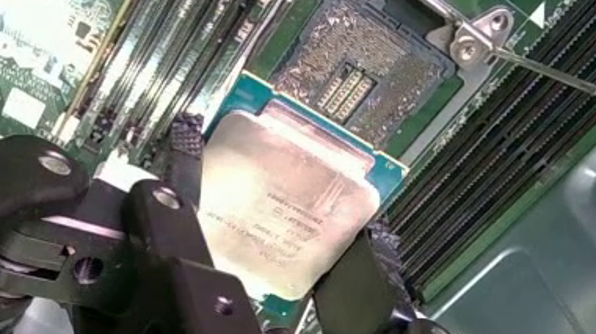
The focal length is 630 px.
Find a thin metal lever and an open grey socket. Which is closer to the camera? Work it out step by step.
Thin metal lever: pixel (573, 80), depth ≈ 18.5 cm
Open grey socket: pixel (359, 52), depth ≈ 21.0 cm
Compare the depths: 18.5 < 21.0
Closer: thin metal lever
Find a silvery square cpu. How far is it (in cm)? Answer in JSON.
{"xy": [289, 215], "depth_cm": 14.4}
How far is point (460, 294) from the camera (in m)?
0.260
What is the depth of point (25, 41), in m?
0.214
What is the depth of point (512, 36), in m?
0.207
